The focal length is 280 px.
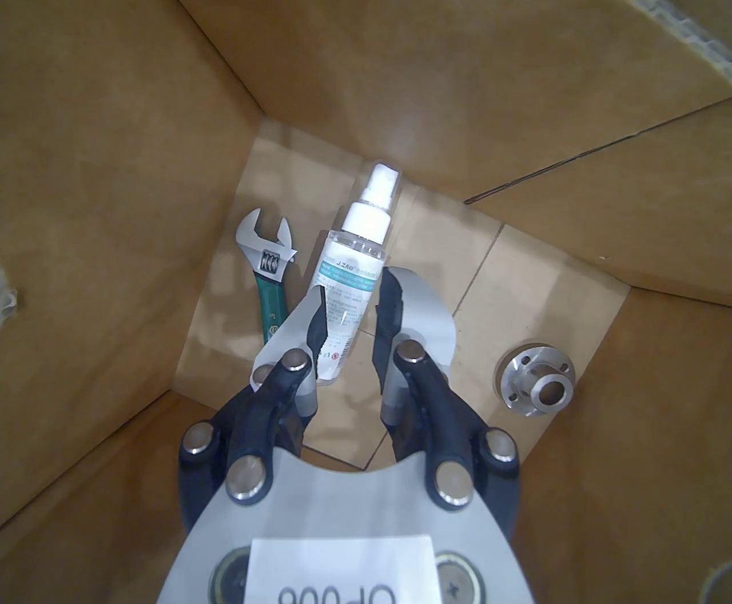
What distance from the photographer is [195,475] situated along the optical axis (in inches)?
2.48

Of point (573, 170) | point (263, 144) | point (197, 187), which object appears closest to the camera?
point (573, 170)

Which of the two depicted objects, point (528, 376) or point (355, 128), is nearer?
point (355, 128)

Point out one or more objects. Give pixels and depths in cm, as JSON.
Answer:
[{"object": "green-handled adjustable wrench", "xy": [267, 270], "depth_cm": 19.0}, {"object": "metal flange", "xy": [533, 385], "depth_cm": 18.0}, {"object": "white-capped spray bottle", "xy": [358, 234], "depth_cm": 15.8}]

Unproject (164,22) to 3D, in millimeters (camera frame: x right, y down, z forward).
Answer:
(-65, -96, 87)

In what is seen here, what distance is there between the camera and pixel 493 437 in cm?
6.8

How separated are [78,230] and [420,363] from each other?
129mm

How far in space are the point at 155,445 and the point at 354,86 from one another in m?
0.226

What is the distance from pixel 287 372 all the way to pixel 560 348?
0.207m

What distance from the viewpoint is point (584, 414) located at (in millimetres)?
181

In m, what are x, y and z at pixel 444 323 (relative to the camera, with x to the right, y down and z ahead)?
(0.033, 0.010, 0.098)

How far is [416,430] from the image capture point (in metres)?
0.074

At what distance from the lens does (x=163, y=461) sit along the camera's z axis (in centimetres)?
16.1

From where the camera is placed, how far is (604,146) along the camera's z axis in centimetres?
7.7

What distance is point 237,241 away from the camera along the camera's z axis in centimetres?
18.8

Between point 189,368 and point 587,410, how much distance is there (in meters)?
0.297

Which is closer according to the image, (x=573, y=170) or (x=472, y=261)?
(x=573, y=170)

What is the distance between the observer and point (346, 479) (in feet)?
0.196
